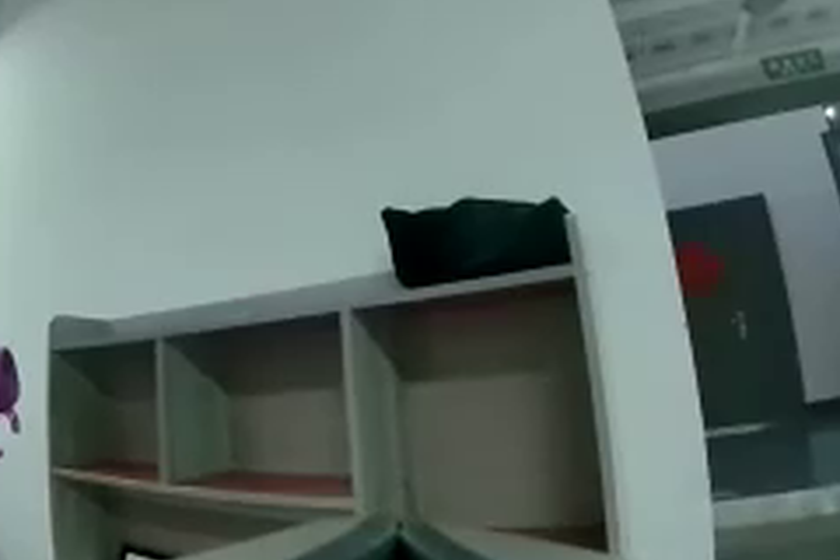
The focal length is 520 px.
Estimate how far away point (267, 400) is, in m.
0.764
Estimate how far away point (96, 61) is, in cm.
120.1
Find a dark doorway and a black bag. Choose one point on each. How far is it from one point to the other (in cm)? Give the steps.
Dark doorway: pixel (733, 292), depth ≈ 328.1 cm
Black bag: pixel (460, 243), depth ≈ 59.0 cm
Difference in the image plane ≈ 229.1 cm
Depth difference = 328.1 - 59.0 = 269.1 cm
Distance = sqrt(difference in the image plane^2 + depth difference^2) = sqrt(229.1^2 + 269.1^2) = 353.4 cm
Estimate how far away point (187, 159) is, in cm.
95.3
